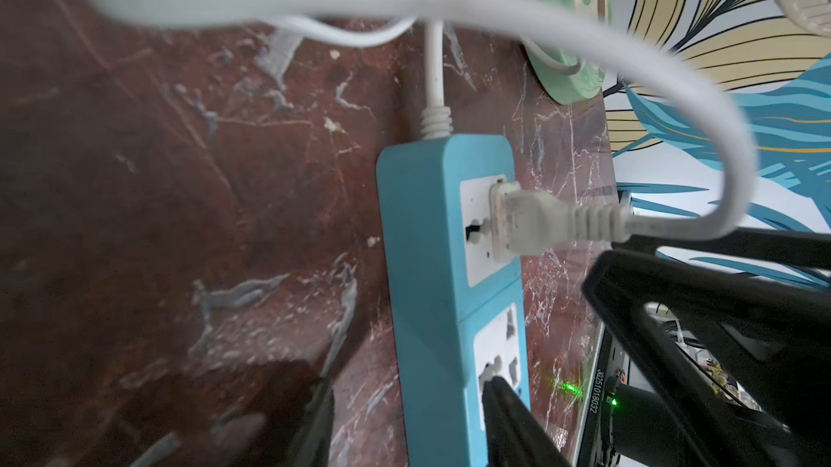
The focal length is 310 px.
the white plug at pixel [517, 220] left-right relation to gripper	right
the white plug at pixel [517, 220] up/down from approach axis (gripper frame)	3.6cm up
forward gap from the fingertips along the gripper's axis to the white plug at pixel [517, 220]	3.6cm
